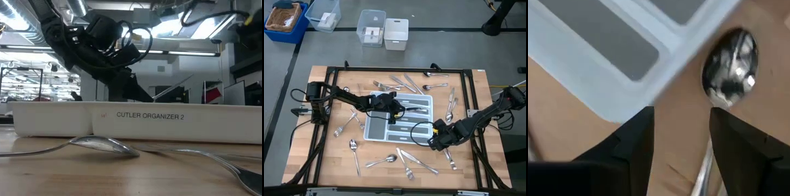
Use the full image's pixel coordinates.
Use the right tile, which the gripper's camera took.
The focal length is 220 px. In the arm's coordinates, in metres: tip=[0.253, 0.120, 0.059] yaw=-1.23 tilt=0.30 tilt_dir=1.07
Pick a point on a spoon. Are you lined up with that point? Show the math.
Spoon: pixel (731, 68)
Where the gripper would land: (694, 90)
Gap right in the picture ~ 0.028 m
Gap up in the picture ~ 0.018 m
Picture right, in the arm's axes = (cos(yaw), sin(yaw)) = (cos(-1.23), sin(-1.23)) = (0.334, -0.942)
Picture up, in the arm's axes = (-sin(yaw), cos(yaw)) = (0.942, 0.334)
Move = gap right * picture right + gap up * picture up = 0.028 * (0.334, -0.942) + 0.018 * (0.942, 0.334) = (0.026, -0.020) m
New position = tip + move = (0.253, 0.120) + (0.026, -0.020) = (0.279, 0.100) m
Length of the move = sqrt(0.026**2 + (-0.020)**2) = 0.033 m
Lined up (within 0.02 m)? 0.033 >= 0.02, so no
